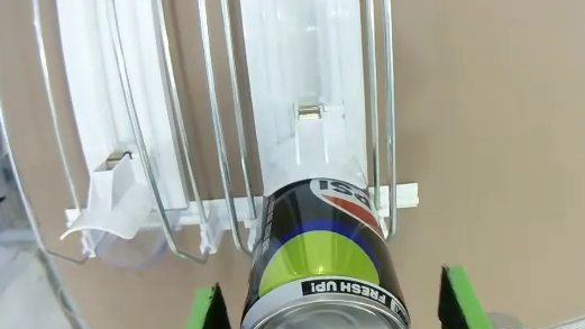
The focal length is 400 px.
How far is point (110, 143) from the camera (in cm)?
23.4
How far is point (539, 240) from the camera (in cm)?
28.8
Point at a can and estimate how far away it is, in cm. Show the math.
Location: (326, 267)
Edge pixels: (248, 294), (400, 288)
Size in pixels = sqrt((400 - 248)**2 + (294 - 288)**2) = 152 px
Real size ~ 5.0 cm
Distance = focal length * real size / size in pixels = 400 * 5.0 / 152 = 13.2 cm
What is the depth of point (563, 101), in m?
0.243
